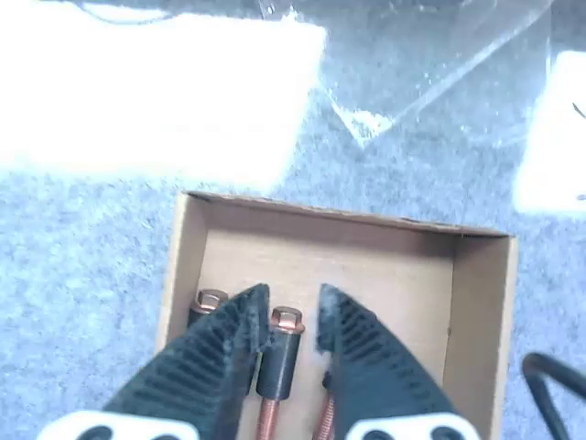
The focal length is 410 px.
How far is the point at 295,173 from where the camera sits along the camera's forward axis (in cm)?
22.7

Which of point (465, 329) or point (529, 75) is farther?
point (529, 75)

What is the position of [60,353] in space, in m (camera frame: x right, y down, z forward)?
(-0.127, 0.069, 0.217)

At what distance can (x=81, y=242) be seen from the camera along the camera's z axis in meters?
0.22

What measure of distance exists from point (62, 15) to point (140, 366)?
0.625 ft

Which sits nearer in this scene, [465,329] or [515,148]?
[465,329]

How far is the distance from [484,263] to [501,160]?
2.68 inches

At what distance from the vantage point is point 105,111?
220mm

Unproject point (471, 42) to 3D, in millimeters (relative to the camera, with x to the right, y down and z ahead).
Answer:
(93, -99, 231)

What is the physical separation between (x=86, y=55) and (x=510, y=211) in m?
0.25

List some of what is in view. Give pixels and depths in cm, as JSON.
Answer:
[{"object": "cardboard box", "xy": [476, 302], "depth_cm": 20.6}]

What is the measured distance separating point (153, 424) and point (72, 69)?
21.0cm

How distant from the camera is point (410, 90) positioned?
23.1 cm

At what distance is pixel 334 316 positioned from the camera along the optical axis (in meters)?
0.11

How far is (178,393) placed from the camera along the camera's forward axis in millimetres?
84

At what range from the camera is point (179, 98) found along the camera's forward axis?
22.3 cm

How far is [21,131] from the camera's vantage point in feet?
0.71
